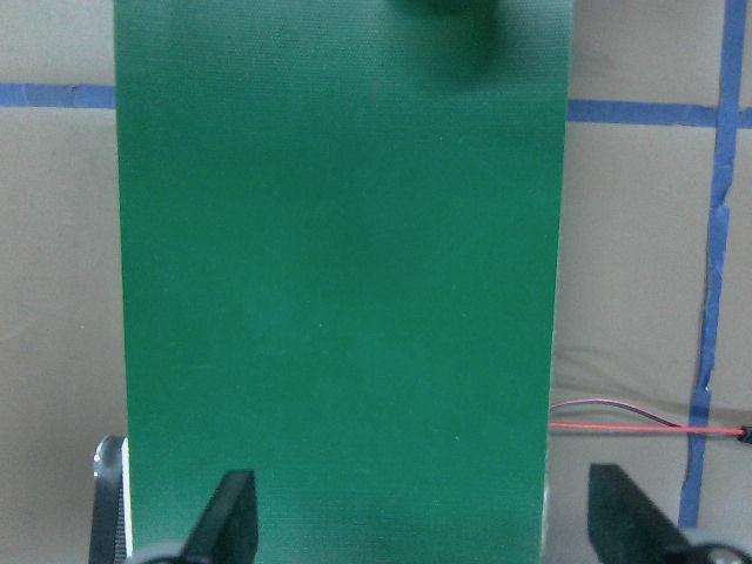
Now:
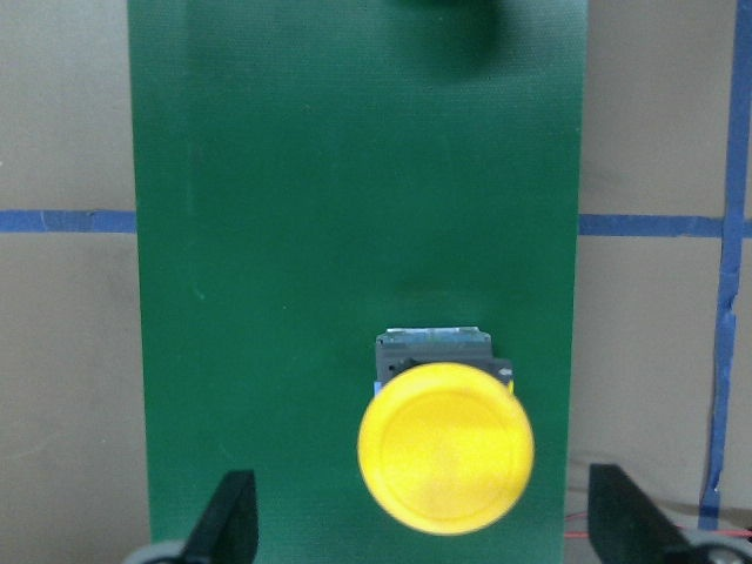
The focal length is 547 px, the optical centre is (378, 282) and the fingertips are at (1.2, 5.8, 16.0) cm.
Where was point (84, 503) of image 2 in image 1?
[61, 390]
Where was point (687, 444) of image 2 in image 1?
[678, 341]
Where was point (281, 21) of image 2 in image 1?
out of view
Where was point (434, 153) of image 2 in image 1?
out of view
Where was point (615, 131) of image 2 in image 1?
[610, 15]
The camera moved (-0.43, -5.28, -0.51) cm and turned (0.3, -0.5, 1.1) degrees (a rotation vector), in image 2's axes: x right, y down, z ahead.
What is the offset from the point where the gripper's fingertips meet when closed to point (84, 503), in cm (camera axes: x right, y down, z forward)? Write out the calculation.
Same point in image 1: (61, 390)
Lens distortion: small
With the camera's turn undone = (61, 390) rotated by (-0.3, 0.5, -1.1) degrees = (69, 398)
Disparity in y = 398 − 503 = -105 px
Pixels from centre = 398 − 282 = 116 px
Depth = (focal length × move down − pixels from centre × move ahead) / disparity = (547 × (-5.28) − 116 × (-0.51)) / (-105) = (-2888.16 − (-59.16)) / (-105) = -2829 / (-105) = 26.9 cm
Right of the camera = (x − centre x) × depth / focal length = (84 − 378) × 26.9 / 547 = -14.5 cm
Down from the camera = (y − centre y) × depth / focal length = (503 − 282) × 26.9 / 547 = 10.9 cm
From the fingertips = (right, down, depth) − fingertips = (-14.5, 10.9, 26.9) − (1.2, 5.8, 16.0) = (-15.7, 5.1, 10.9) cm
Between the fingers? no
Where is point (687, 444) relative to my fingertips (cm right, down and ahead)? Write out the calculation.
Same point in image 1: (678, 341)
Lens distortion: small
With the camera's turn undone = (678, 341) rotated by (-0.3, 0.5, -1.1) degrees = (686, 338)
Disparity in y = 338 − 444 = -106 px
Pixels from centre = 338 − 282 = 56 px
Depth = (focal length × move down − pixels from centre × move ahead) / disparity = (547 × (-5.28) − 56 × (-0.51)) / (-106) = (-2888.16 − (-28.56)) / (-106) = -2859.6 / (-106) = 27.0 cm
Right of the camera = (x − centre x) × depth / focal length = (687 − 378) × 27.0 / 547 = 15.3 cm
Down from the camera = (y − centre y) × depth / focal length = (444 − 282) × 27.0 / 547 = 8.0 cm
From the fingertips = (right, down, depth) − fingertips = (15.3, 8.0, 27.0) − (1.2, 5.8, 16.0) = (14.1, 2.2, 11.0) cm
Between the fingers? no
